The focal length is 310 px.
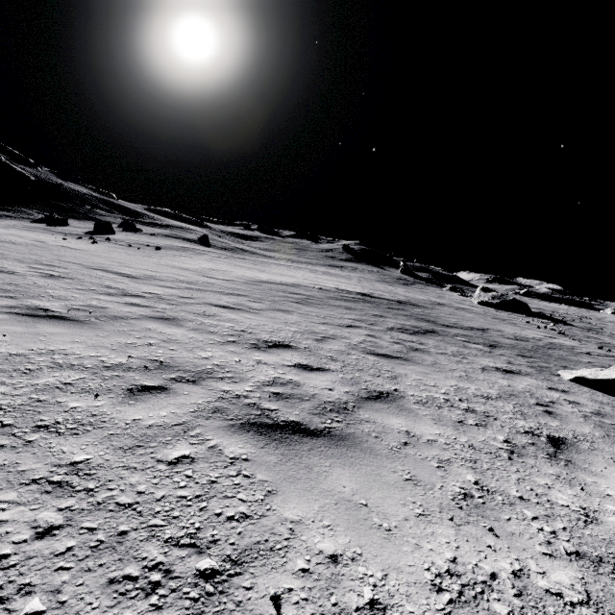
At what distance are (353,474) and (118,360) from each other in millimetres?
2827

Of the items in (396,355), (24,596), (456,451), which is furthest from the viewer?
(396,355)

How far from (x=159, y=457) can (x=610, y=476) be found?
4.42 meters

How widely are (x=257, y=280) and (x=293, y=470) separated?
1532 centimetres

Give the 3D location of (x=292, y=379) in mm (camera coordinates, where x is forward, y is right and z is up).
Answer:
(4078, -198, -949)

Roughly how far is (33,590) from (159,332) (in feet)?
13.0

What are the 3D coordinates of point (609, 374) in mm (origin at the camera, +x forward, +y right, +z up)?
(7746, 7613, -1682)

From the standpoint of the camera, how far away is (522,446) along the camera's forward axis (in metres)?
3.51

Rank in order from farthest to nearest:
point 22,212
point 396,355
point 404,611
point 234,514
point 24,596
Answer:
1. point 22,212
2. point 396,355
3. point 234,514
4. point 404,611
5. point 24,596

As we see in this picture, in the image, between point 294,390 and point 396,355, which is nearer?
point 294,390

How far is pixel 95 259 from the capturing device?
1243 centimetres

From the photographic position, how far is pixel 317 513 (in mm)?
1881

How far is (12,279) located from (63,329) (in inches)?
147

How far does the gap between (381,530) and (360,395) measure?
2.19 m

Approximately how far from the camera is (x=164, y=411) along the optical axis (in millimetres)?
2646

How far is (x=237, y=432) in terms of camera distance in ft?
8.41

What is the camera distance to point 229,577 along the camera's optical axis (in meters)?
1.39

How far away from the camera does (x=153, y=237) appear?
3744 cm

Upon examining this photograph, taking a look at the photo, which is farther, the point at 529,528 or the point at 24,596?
the point at 529,528

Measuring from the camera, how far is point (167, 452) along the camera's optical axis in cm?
215

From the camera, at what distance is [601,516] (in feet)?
8.11

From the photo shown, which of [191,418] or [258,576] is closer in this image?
[258,576]

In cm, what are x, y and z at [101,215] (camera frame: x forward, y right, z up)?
(4816, -3228, 1437)
